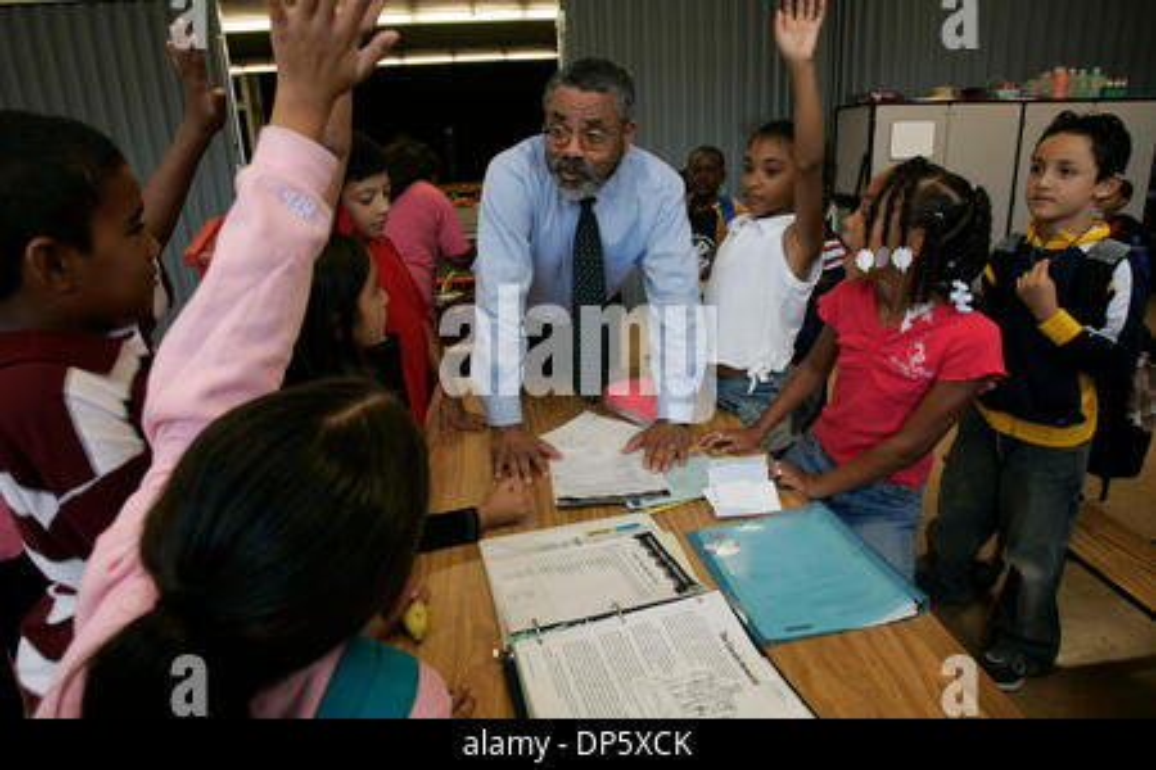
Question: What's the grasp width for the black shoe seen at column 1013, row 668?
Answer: About 7.8 centimetres.

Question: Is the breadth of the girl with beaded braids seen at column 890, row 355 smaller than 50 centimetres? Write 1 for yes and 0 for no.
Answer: 1

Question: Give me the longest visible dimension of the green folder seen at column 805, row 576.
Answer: 29.6 centimetres.

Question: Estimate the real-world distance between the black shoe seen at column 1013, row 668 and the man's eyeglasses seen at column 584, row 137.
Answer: Close to 135.3 centimetres.

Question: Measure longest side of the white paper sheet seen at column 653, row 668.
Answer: About 27.2 centimetres.

